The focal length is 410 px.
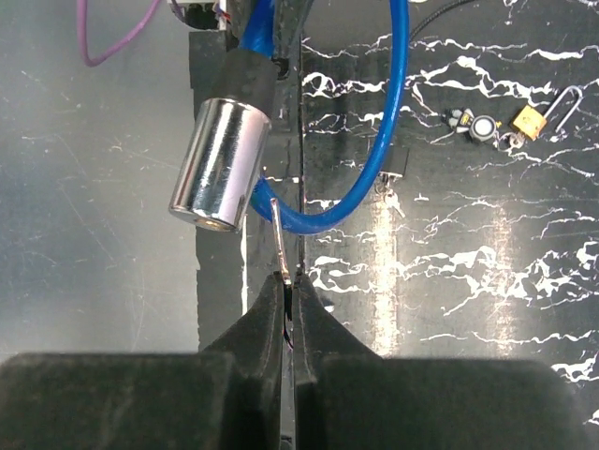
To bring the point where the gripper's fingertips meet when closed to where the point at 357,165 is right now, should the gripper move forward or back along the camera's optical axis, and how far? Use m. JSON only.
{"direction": "forward", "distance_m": 0.308}

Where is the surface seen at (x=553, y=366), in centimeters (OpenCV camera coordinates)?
(29.0, 16.1, 46.0)

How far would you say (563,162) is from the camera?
1.497 feet

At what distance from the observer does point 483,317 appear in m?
0.459

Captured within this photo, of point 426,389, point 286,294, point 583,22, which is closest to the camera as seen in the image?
point 426,389

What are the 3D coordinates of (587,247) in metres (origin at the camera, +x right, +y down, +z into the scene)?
(0.325, 0.026, 0.458)

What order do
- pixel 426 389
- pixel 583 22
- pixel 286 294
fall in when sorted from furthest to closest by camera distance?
pixel 583 22, pixel 286 294, pixel 426 389

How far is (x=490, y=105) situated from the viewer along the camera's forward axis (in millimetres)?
456

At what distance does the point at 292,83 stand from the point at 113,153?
217 millimetres

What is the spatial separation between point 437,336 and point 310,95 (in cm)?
30.7

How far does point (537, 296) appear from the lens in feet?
1.505

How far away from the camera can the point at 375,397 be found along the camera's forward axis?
3.2cm

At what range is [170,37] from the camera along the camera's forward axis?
45.5cm

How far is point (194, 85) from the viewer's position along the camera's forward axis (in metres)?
0.456

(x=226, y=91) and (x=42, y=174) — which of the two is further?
(x=42, y=174)

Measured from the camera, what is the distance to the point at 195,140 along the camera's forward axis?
130 mm

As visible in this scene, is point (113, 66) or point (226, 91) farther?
point (113, 66)

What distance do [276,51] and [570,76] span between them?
1.474 ft

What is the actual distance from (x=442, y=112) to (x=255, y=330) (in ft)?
1.408

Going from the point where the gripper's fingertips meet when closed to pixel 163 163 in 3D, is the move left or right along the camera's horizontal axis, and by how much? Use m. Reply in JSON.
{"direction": "left", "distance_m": 0.151}

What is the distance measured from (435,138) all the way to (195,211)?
391 mm

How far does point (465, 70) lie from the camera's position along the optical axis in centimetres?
45.5

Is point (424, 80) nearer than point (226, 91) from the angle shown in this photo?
No

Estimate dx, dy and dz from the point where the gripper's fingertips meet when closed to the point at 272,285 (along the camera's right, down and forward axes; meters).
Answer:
(-0.005, -0.002, -0.022)

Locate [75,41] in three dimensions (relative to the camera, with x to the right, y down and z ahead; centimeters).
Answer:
(-25.5, -20.8, 45.6)

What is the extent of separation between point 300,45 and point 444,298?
0.327m

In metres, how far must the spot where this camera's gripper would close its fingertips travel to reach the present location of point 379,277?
0.326
